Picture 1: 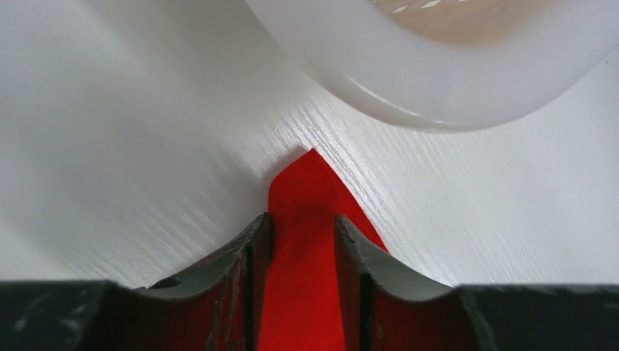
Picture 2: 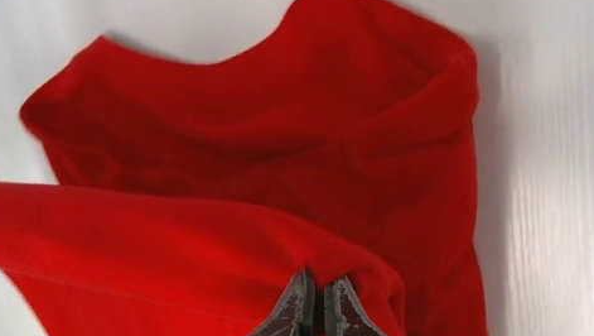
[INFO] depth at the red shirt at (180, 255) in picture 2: 6.8 inches
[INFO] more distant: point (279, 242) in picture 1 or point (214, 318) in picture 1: Point (279, 242) in picture 1
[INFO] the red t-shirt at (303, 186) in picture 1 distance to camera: 5.9 inches
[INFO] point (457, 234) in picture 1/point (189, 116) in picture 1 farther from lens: Point (457, 234) in picture 1
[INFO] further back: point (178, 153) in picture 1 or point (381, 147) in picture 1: Point (381, 147) in picture 1
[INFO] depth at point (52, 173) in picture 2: 15.2 inches
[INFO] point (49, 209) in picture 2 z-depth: 8.1 inches
